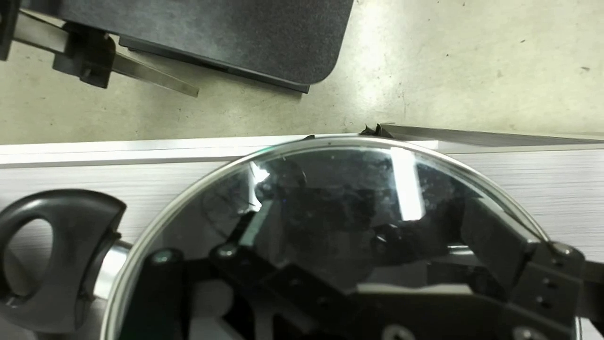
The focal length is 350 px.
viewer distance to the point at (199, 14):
0.23 m
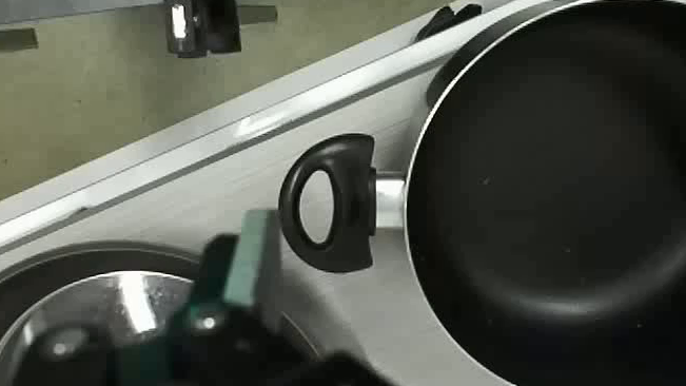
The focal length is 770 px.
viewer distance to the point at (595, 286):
0.56 m
